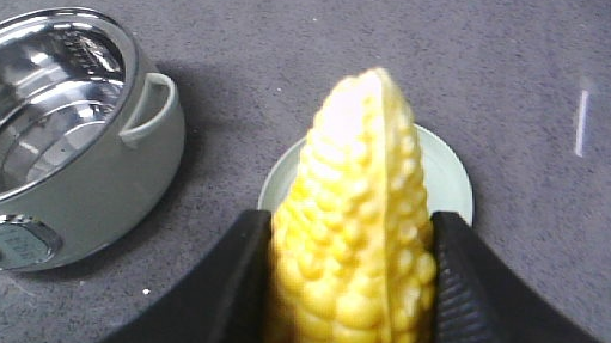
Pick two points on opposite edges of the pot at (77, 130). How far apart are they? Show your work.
True span ~ 24.7 cm
Edges: (77, 8), (77, 259)
Span in the image = 259 - 8 = 251 px
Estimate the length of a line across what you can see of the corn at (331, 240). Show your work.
True span ~ 2.9 cm
Edges: (272, 240), (431, 240)
Span in the image = 431 - 272 = 159 px
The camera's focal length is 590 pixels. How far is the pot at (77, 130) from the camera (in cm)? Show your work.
Depth = focal length * true span / span in the image = 590 * 24.7 / 251 = 58.1 cm
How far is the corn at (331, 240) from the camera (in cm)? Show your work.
Depth = focal length * true span / span in the image = 590 * 2.9 / 159 = 10.8 cm
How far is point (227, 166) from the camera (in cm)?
60.9
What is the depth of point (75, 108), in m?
0.646
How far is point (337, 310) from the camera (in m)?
0.100
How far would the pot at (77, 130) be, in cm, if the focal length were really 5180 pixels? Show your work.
Depth = focal length * true span / span in the image = 5180 * 24.7 / 251 = 509.7 cm
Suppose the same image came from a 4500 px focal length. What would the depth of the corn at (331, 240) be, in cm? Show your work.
Depth = focal length * true span / span in the image = 4500 * 2.9 / 159 = 82.1 cm
